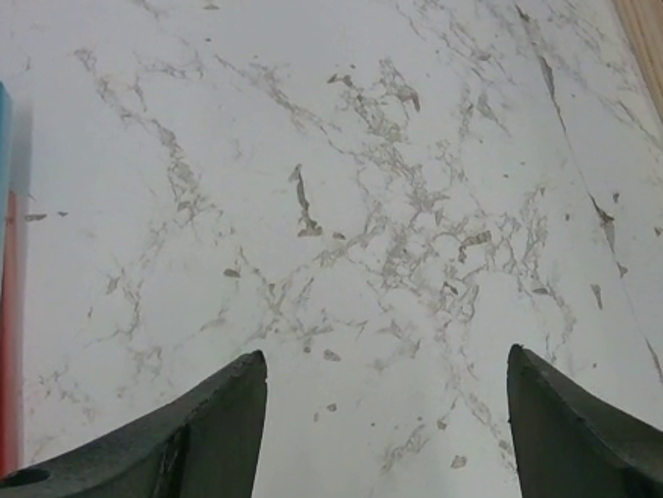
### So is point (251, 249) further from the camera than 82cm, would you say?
No

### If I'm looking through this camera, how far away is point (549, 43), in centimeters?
57.4cm

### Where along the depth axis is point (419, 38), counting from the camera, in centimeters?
54.5cm

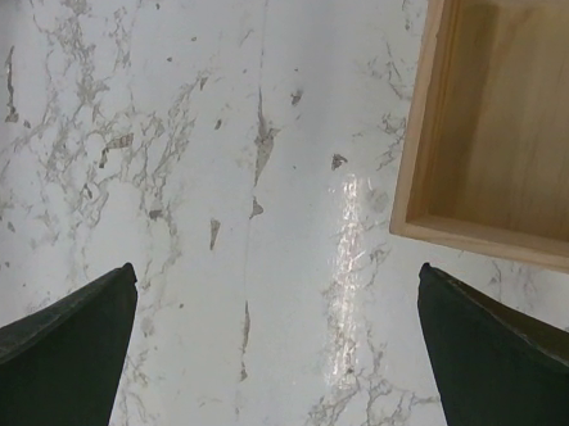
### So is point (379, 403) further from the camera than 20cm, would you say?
Yes

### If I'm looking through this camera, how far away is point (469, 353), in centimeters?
11.1cm

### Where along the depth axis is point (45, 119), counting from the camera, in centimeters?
39.7cm

